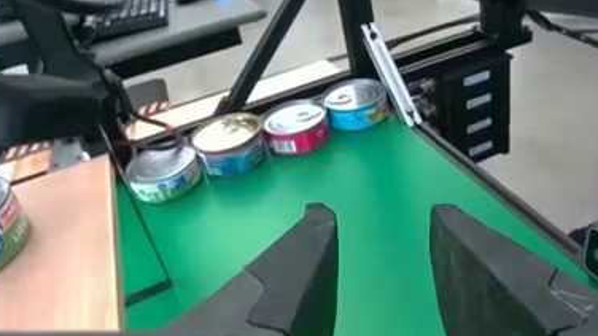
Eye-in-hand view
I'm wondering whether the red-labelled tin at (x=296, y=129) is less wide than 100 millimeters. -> yes
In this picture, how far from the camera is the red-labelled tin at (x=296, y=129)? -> The image puts the red-labelled tin at (x=296, y=129) at a depth of 629 millimeters.
